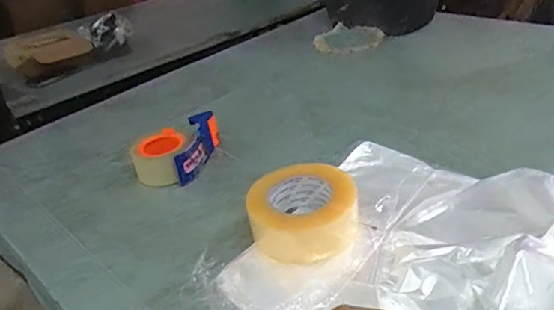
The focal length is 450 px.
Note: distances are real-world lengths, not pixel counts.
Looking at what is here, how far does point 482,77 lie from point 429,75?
0.350 ft

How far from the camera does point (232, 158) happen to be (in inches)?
32.49

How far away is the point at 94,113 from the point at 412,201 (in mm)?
850

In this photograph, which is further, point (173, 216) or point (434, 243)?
point (173, 216)

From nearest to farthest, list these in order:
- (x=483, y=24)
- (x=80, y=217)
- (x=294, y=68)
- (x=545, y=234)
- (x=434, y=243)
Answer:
1. (x=545, y=234)
2. (x=434, y=243)
3. (x=80, y=217)
4. (x=294, y=68)
5. (x=483, y=24)

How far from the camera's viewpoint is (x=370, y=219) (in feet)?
1.862

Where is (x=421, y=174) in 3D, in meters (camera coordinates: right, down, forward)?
(0.204, 0.027, 0.644)

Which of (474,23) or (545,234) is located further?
(474,23)

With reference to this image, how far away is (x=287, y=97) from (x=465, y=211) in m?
0.530

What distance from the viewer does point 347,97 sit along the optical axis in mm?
949

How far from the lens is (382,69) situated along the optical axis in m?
1.068

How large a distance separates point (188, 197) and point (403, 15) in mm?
829

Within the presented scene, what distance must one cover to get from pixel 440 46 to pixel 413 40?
9.4 cm

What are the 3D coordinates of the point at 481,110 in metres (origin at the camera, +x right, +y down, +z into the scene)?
(0.381, -0.083, 0.849)

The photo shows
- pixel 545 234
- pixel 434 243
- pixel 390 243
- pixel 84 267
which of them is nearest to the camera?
pixel 545 234

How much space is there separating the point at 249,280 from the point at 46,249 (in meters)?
0.371

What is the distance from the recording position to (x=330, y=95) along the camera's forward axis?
3.166ft

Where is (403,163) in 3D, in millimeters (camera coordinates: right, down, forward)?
(185, 13, 668)

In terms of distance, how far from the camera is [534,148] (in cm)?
74.3

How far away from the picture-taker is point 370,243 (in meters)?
0.536

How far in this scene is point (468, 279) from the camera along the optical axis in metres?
0.425

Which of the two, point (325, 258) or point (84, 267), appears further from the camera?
point (84, 267)

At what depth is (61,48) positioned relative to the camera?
6.526 ft
